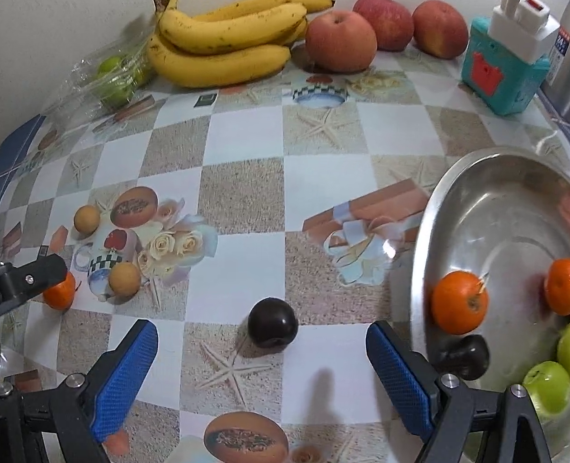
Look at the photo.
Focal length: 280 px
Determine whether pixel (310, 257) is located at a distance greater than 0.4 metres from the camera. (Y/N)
N.
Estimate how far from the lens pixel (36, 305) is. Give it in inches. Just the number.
7.4
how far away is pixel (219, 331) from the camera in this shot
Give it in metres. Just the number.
0.163
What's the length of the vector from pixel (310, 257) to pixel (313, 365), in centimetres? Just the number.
6.6
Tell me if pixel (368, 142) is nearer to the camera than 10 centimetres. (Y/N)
N.
